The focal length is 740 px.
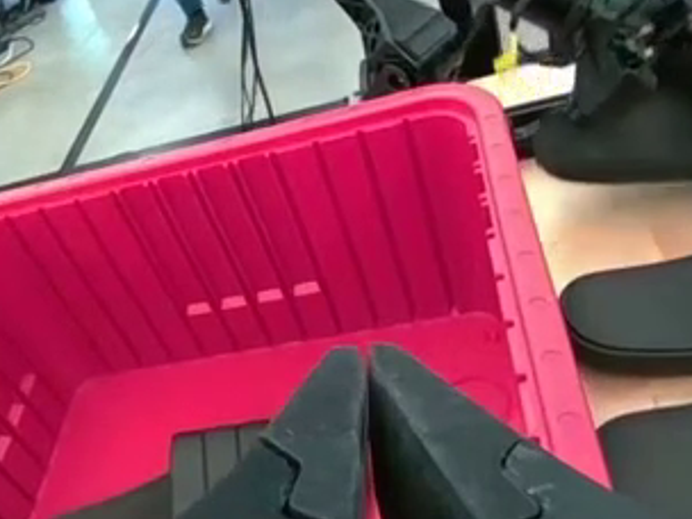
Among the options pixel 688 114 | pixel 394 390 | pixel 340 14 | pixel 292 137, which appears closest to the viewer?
pixel 394 390

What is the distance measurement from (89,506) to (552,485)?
0.561m

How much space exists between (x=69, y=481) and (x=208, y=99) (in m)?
2.594

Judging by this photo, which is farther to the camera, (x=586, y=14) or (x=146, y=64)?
(x=146, y=64)

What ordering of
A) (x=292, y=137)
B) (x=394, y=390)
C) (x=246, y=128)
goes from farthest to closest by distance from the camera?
(x=246, y=128) → (x=292, y=137) → (x=394, y=390)

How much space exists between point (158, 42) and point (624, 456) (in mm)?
3614

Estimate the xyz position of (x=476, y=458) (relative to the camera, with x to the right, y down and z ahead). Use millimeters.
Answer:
(12, 19, 72)

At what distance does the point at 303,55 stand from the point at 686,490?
2.843 m

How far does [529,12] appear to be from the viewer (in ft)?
1.897

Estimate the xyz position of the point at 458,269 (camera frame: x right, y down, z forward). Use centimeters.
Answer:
(8.8, 0.8, 59.3)

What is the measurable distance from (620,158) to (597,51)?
108mm

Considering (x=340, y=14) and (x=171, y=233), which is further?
(x=340, y=14)

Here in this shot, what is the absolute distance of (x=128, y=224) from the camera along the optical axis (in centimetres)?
56.5

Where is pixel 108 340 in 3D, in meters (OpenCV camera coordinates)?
(-0.215, 0.073, 0.652)

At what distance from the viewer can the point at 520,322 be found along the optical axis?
349 millimetres

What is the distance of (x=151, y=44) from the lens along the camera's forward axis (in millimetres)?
3664

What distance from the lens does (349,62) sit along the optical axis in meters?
2.925

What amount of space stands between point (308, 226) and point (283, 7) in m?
3.206

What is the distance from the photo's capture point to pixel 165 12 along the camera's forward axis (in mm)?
3956

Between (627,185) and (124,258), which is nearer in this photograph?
(124,258)

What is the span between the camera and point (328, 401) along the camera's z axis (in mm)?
85

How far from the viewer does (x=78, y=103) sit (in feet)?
11.096

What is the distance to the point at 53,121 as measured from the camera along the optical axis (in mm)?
3299
